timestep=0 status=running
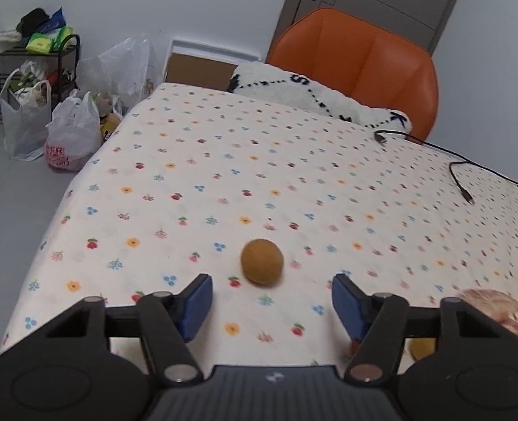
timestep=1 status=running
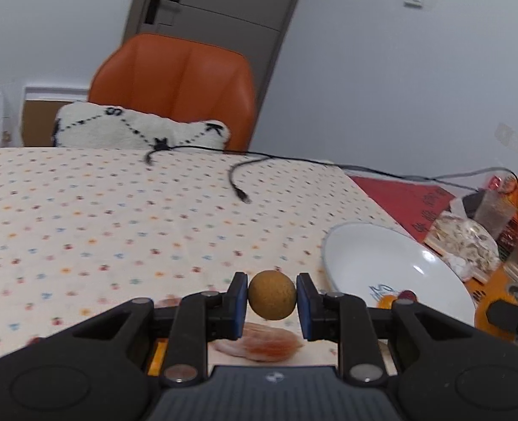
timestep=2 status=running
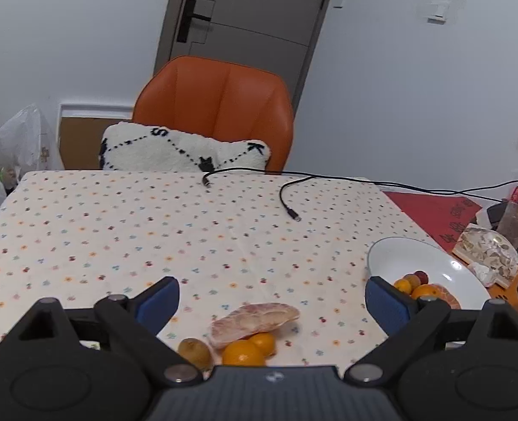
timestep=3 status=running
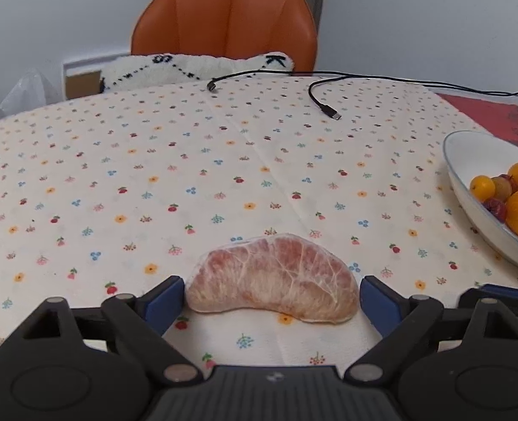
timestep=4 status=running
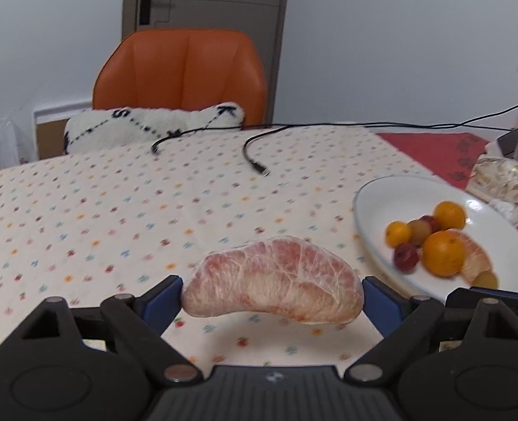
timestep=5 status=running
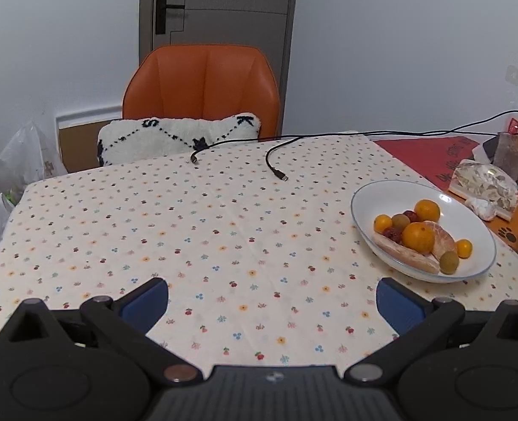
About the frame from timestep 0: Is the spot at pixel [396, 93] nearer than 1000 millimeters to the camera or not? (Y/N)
Y.
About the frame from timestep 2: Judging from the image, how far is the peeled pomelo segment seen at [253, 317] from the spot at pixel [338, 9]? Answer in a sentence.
I get 1754 millimeters.
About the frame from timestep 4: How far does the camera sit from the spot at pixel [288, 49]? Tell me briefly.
Roughly 1590 millimeters from the viewpoint.
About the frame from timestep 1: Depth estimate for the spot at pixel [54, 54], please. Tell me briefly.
Roughly 1173 millimeters.
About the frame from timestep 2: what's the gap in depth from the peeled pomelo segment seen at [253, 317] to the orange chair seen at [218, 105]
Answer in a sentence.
The orange chair seen at [218, 105] is 655 millimeters farther back.
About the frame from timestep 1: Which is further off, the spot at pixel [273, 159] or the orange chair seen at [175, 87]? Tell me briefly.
the orange chair seen at [175, 87]
